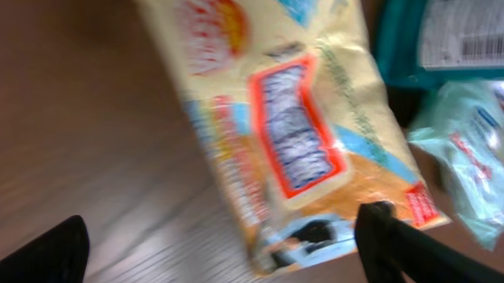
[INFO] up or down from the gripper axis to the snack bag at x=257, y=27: up
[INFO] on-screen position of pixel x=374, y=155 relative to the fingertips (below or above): above
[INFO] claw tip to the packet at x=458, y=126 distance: 19 cm
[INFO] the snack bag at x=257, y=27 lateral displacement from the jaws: 2 cm right
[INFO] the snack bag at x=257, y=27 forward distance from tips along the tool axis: 9 cm
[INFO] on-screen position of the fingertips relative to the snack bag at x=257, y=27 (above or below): below
